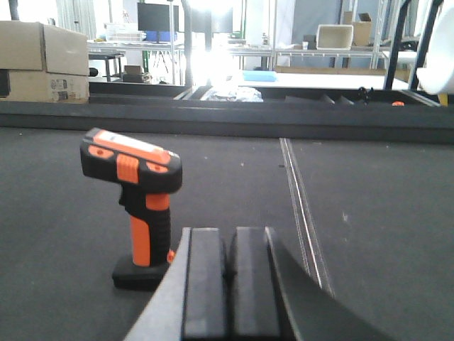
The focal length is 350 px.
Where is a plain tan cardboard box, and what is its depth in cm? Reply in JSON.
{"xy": [45, 57], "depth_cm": 100.6}
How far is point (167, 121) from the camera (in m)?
1.000
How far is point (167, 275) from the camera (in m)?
0.094
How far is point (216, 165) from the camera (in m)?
0.793
